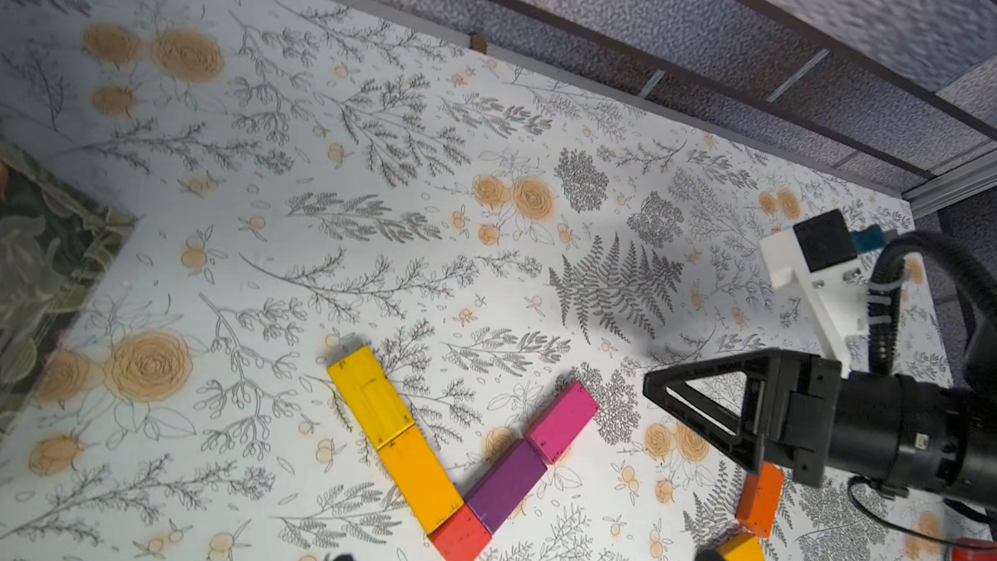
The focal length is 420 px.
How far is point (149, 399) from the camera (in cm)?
23.8
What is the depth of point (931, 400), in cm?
21.9
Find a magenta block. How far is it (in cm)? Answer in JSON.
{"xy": [574, 407], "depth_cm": 32.9}
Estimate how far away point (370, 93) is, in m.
0.333
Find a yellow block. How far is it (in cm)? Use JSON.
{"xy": [360, 378], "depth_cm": 27.2}
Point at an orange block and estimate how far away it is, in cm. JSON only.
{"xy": [459, 539], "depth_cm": 27.4}
